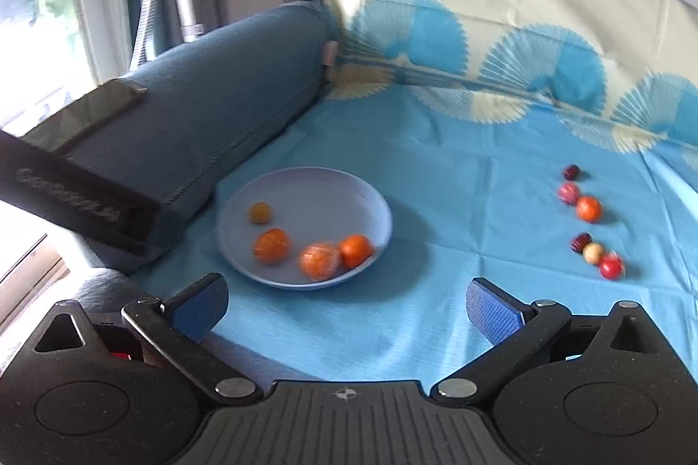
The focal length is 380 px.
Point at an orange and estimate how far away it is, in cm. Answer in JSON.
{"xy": [355, 249], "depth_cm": 38.4}
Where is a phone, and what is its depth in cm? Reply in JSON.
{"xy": [95, 109], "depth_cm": 36.3}
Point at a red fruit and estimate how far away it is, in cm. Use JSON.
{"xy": [612, 267], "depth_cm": 36.3}
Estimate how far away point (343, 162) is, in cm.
56.7
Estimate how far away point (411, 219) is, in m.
0.469
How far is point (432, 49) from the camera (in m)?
0.715
